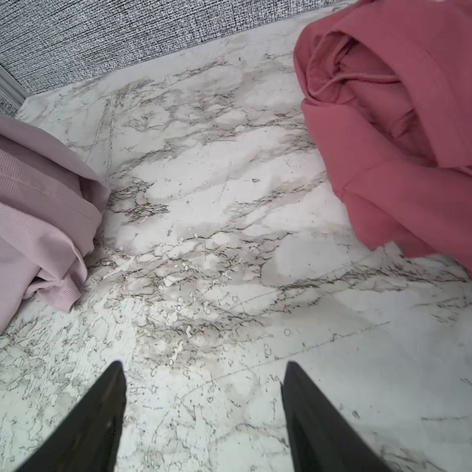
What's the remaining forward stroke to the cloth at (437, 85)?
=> 12.7 cm
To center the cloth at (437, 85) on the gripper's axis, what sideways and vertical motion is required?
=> 15.2 cm to the right; 8.6 cm up
